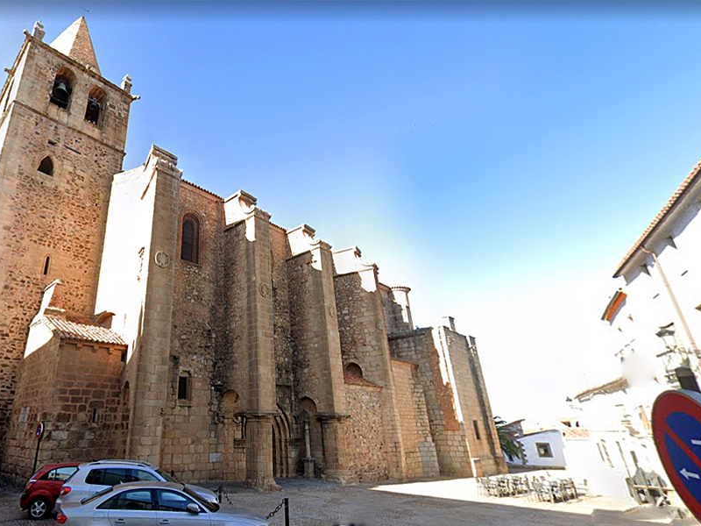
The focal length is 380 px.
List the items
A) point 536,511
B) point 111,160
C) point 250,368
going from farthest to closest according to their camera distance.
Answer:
point 111,160 → point 250,368 → point 536,511

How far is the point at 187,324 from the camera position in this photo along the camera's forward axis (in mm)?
12905

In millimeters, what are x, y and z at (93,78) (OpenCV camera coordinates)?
(-12746, -9099, 17217)

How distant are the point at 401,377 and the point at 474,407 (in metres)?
4.71

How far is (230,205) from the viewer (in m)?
16.3

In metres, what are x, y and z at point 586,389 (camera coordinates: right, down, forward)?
(9.51, 5.24, 17.31)

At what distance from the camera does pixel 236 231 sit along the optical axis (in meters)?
15.2

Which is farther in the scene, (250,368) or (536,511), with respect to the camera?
(250,368)

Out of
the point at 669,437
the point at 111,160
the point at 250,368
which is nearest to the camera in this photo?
the point at 669,437

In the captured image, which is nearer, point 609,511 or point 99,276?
point 609,511

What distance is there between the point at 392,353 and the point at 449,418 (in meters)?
4.39

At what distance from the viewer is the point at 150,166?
519 inches

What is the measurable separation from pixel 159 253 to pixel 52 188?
23.7ft

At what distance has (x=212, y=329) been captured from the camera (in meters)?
13.7

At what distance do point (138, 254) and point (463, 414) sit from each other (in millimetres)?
16545

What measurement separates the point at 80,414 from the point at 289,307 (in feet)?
30.3

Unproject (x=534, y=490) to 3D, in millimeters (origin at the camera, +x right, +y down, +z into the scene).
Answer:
(5567, 7113, 12855)

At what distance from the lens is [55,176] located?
14245mm

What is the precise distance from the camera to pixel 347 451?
14335mm

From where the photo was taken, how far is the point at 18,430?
31.8 ft

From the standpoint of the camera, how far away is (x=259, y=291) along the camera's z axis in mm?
13536

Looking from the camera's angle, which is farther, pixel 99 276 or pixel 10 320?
pixel 99 276

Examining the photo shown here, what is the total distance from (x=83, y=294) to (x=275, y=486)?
1006 centimetres
